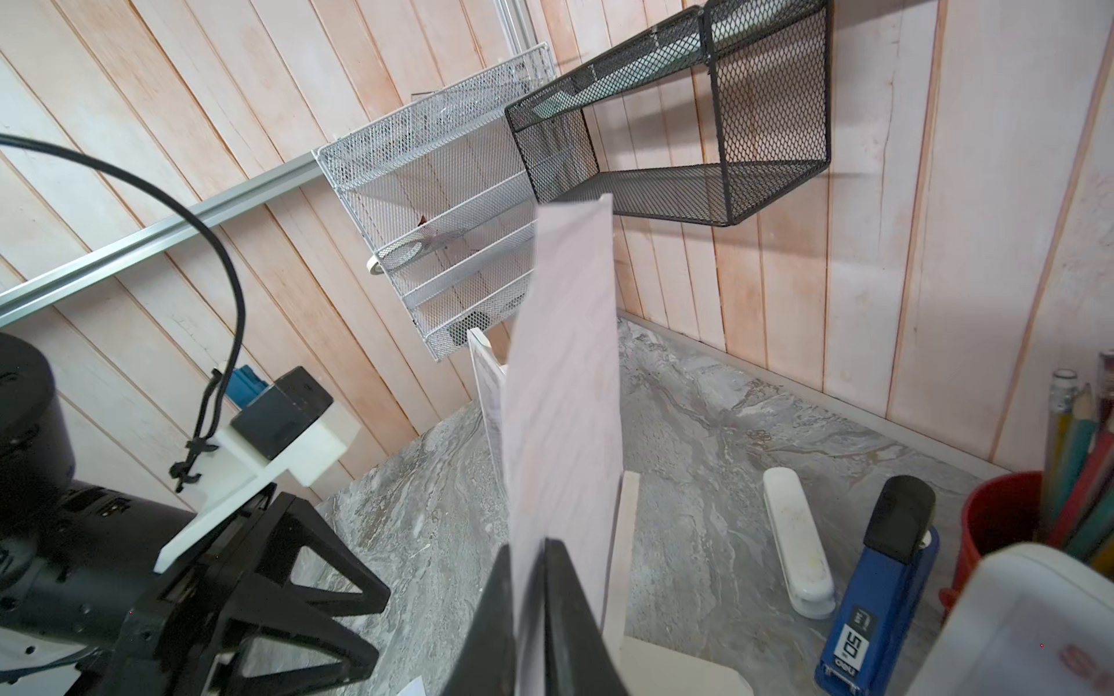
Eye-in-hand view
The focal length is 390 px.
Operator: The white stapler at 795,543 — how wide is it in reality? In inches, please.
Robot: 1.3
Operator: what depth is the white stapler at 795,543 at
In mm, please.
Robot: 309
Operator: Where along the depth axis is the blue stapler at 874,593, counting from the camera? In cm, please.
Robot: 26.2
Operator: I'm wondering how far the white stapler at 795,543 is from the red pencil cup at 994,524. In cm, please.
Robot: 11.3
